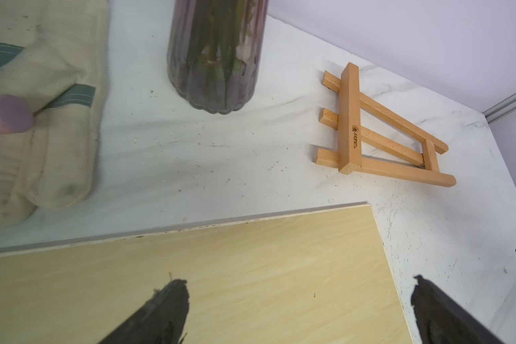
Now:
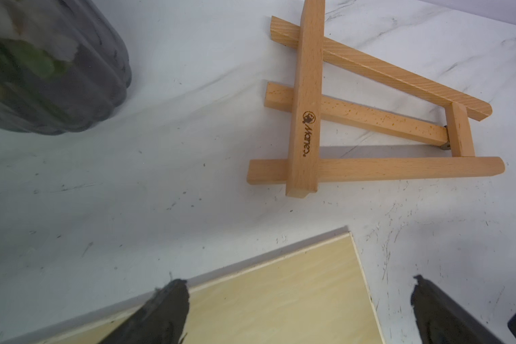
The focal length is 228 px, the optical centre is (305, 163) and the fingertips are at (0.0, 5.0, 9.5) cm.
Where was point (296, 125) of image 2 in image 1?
[348, 131]
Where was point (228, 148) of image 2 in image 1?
[300, 142]
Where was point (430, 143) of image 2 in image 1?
[412, 163]
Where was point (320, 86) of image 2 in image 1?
[359, 113]
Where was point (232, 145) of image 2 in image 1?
[302, 140]
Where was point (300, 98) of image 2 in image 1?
[350, 117]
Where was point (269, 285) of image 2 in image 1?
[326, 223]
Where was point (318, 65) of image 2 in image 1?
[357, 102]
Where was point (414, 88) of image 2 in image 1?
[404, 127]
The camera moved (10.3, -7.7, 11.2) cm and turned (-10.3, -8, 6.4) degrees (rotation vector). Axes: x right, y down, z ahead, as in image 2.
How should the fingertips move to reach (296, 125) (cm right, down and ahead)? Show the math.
In image 1: (348, 131)
Lens distortion: small
Corrected for the turn = (348, 131) rotated by (10.3, 8, -6.4) degrees = (378, 79)
Disparity in x = 378 - 296 = 82 px
Pixels from centre = 378 - 305 = 73 px
Depth = (focal length × move right - pixels from centre × move ahead) / disparity = (228 × 10.3 - 73 × 11.2) / 82 = (2348.4 - 817.6) / 82 = 1530.8 / 82 = 18.7 cm
Right of the camera = (x - centre x) × depth / focal length = (296 - 305) × 18.7 / 228 = -0.7 cm
Down from the camera = (y - centre y) × depth / focal length = (125 - 163) × 18.7 / 228 = -3.1 cm
From the fingertips = (right, down, depth) - fingertips = (-0.7, -3.1, 18.7) - (0.0, 5.0, 9.5) = (-0.7, -8.1, 9.2) cm
Is that point where the fingertips would close? no
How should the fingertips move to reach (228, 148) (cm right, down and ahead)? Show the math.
In image 1: (300, 142)
Lens distortion: small
Corrected for the turn = (300, 142) rotated by (10.3, 8, -6.4) degrees = (328, 98)
Disparity in x = 328 - 228 = 100 px
Pixels from centre = 328 - 305 = 23 px
Depth = (focal length × move right - pixels from centre × move ahead) / disparity = (228 × 10.3 - 23 × 11.2) / 100 = (2348.4 - 257.6) / 100 = 2090.8 / 100 = 20.9 cm
Right of the camera = (x - centre x) × depth / focal length = (228 - 305) × 20.9 / 228 = -7.1 cm
Down from the camera = (y - centre y) × depth / focal length = (148 - 163) × 20.9 / 228 = -1.4 cm
From the fingertips = (right, down, depth) - fingertips = (-7.1, -1.4, 20.9) - (0.0, 5.0, 9.5) = (-7.1, -6.4, 11.4) cm
Is that point where the fingertips would close? no
